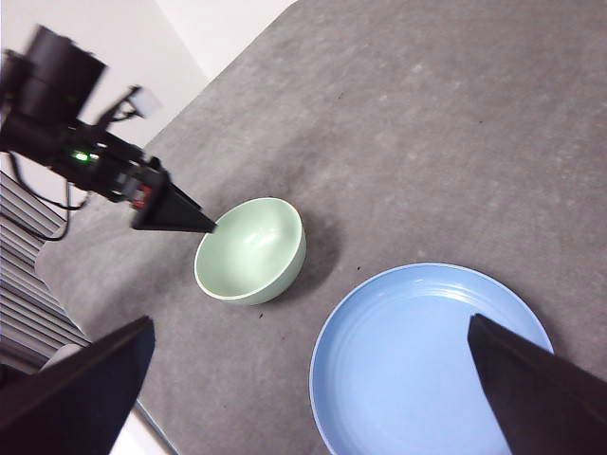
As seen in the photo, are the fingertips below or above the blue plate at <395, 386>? Above.
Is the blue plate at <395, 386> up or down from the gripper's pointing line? down
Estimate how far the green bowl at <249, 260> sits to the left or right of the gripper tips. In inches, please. left: 3.0
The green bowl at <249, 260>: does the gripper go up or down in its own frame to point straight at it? down
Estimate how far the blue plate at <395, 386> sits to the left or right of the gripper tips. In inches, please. right: 2.9
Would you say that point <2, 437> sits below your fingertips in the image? Yep.
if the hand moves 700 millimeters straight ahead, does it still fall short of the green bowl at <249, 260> Nope.
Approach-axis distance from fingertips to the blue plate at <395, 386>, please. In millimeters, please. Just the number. 194
